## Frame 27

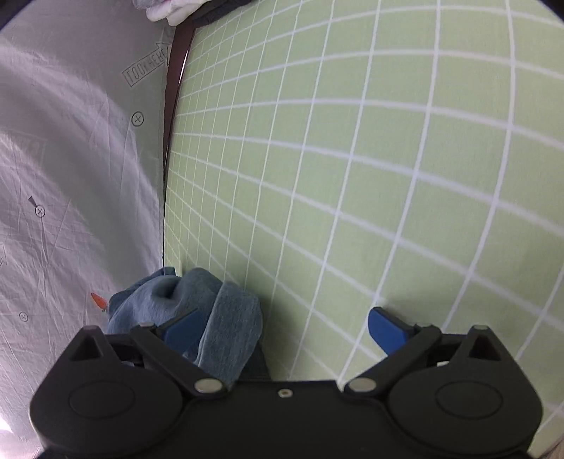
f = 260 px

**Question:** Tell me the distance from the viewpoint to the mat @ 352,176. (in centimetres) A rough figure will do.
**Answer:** 16 cm

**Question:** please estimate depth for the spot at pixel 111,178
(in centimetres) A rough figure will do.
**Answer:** 44 cm

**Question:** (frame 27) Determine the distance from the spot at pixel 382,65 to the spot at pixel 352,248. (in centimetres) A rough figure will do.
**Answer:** 12 cm

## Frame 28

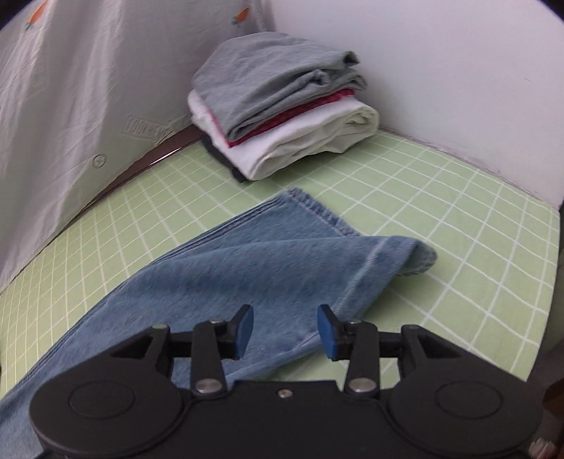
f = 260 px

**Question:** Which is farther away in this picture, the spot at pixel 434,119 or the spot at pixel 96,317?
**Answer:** The spot at pixel 434,119

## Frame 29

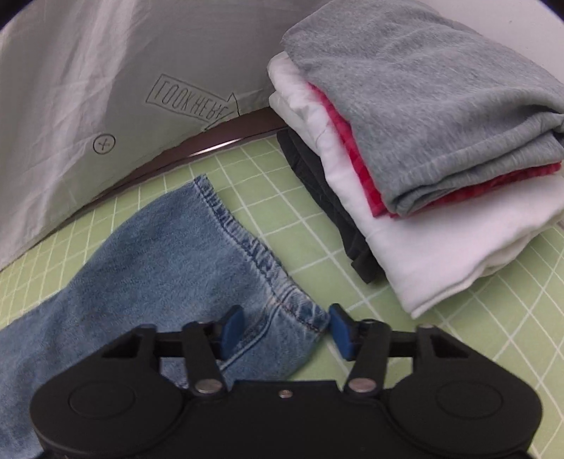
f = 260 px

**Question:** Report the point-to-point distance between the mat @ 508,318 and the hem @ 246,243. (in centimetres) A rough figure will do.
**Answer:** 21 cm

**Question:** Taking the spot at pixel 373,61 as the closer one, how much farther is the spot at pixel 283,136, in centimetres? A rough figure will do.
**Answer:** 16 cm

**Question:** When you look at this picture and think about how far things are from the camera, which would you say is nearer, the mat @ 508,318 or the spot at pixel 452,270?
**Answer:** The spot at pixel 452,270

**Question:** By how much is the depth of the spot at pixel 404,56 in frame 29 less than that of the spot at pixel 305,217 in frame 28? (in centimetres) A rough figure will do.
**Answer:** 14 cm

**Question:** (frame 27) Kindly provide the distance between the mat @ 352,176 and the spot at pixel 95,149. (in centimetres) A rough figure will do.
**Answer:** 50 cm

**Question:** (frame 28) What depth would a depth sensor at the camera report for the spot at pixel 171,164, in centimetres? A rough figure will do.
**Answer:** 48 cm

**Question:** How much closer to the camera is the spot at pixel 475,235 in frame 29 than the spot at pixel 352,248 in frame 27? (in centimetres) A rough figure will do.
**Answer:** 5 cm

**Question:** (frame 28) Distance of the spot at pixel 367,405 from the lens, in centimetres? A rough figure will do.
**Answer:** 5 cm

